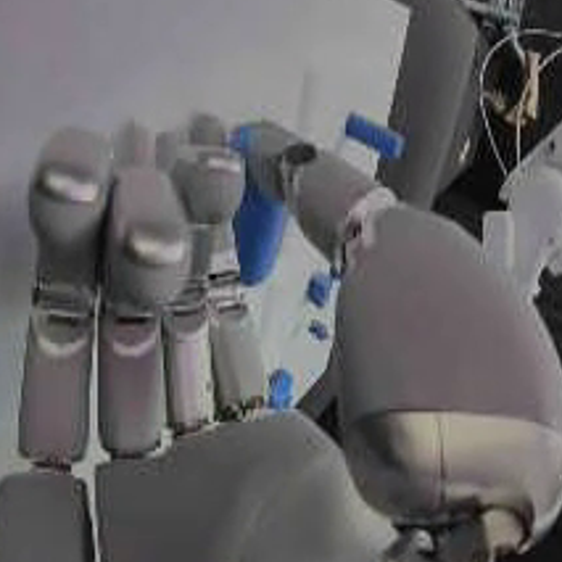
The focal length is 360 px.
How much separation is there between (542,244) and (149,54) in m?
0.378

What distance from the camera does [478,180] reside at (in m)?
2.512

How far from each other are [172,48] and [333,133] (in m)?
0.143

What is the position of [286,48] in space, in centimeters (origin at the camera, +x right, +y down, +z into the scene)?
(0.3, -9.7, 16.8)

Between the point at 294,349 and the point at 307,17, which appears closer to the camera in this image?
the point at 307,17

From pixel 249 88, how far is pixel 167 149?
5.0cm

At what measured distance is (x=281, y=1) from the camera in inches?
5.89

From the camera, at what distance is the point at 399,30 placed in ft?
0.884

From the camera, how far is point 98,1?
89mm

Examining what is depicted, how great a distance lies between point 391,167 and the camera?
39.3 cm

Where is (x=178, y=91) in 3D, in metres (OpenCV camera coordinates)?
(-0.042, -0.061, 0.130)

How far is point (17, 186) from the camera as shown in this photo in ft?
0.314

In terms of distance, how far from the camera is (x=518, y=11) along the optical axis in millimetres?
929

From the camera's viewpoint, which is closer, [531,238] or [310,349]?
[531,238]

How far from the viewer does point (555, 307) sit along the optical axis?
175.8 cm

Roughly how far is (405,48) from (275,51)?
0.199 m

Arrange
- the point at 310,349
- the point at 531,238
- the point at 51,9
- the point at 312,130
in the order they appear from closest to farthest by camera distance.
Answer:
the point at 51,9 < the point at 312,130 < the point at 531,238 < the point at 310,349

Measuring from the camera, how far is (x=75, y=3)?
8.4cm

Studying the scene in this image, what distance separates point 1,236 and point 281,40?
5.72 inches

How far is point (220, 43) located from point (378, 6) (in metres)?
0.158

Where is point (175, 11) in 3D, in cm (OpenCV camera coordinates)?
(-4.0, -8.0, 11.2)

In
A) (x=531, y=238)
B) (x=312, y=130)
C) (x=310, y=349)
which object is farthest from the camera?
(x=310, y=349)
